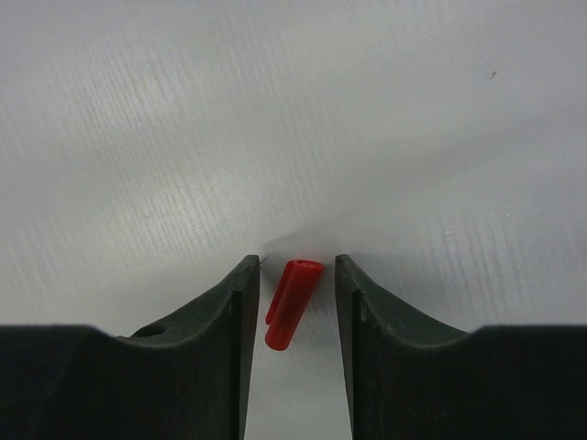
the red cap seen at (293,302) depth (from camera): 148 millimeters
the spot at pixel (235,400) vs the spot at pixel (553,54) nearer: the spot at pixel (235,400)
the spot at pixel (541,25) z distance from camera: 125 millimeters
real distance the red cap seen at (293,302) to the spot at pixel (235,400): 59 millimeters
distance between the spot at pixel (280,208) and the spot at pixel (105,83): 89 millimeters
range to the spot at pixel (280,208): 149 millimeters
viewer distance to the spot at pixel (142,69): 144 millimeters
